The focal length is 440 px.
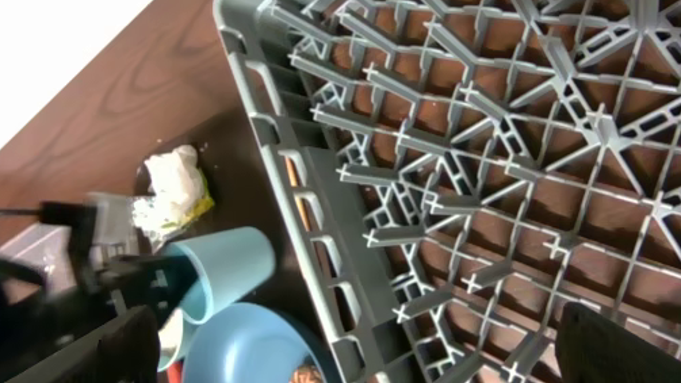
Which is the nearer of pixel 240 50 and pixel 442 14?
pixel 442 14

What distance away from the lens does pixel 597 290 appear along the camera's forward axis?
29.3cm

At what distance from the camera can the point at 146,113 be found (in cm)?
63.0

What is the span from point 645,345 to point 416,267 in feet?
0.979

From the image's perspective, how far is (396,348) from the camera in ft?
1.150

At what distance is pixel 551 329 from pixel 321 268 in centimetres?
17.4

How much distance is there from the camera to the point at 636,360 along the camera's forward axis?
71 millimetres

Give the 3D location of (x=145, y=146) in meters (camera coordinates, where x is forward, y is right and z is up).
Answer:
(0.625, -0.272, 0.063)

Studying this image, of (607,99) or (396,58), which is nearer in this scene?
(607,99)

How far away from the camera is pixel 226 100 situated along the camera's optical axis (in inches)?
20.96

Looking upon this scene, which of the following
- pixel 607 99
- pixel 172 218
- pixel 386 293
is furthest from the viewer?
pixel 172 218

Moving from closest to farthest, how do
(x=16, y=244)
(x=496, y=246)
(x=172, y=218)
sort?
(x=496, y=246) < (x=172, y=218) < (x=16, y=244)

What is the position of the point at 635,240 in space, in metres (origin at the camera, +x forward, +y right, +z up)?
(0.280, 0.195, -0.032)

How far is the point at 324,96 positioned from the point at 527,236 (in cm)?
22.5

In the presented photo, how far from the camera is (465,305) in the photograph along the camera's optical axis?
341mm

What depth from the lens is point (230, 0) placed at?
40.2cm

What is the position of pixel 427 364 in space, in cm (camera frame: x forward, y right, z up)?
(35.7, 7.1, -14.1)

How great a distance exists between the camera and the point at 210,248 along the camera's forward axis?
0.405 metres

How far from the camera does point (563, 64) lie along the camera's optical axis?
0.296m

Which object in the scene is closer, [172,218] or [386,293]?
[386,293]

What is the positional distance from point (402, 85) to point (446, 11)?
72mm

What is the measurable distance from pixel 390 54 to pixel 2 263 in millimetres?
333

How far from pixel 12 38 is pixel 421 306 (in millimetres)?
696
